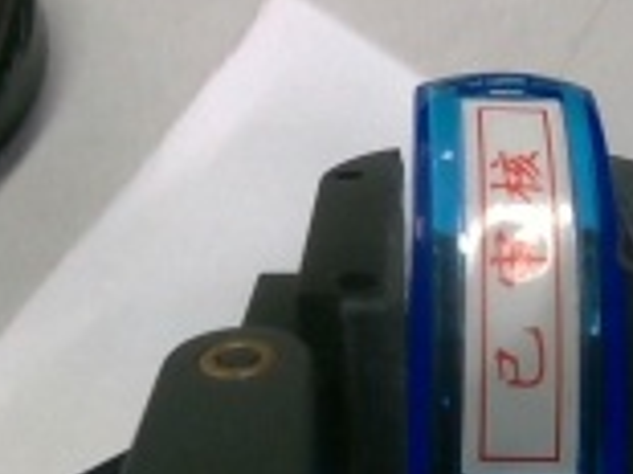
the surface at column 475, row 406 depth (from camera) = 3.4 in.
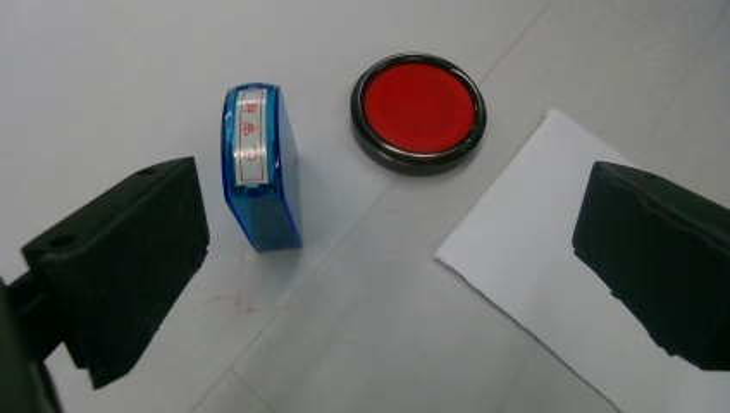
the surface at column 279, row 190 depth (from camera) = 4.8 in.
